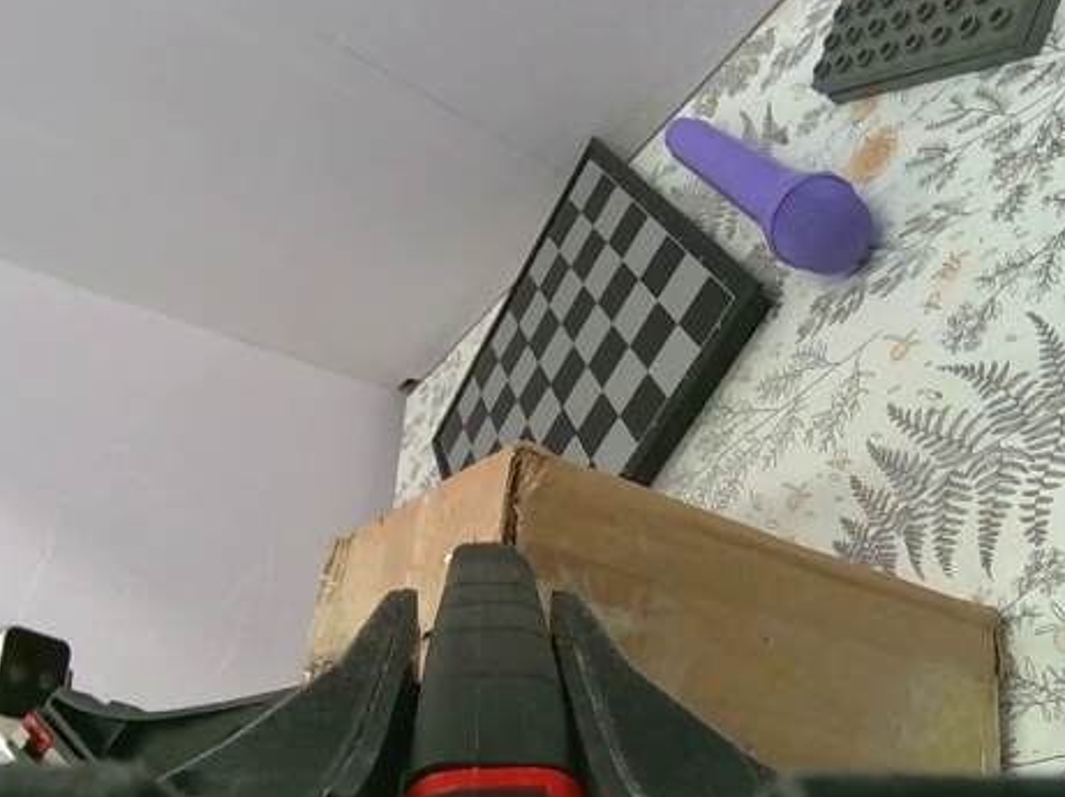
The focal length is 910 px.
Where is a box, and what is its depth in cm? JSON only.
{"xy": [830, 664], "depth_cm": 30.3}
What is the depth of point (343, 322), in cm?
99.2
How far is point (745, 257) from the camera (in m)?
0.555
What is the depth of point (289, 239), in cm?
88.1
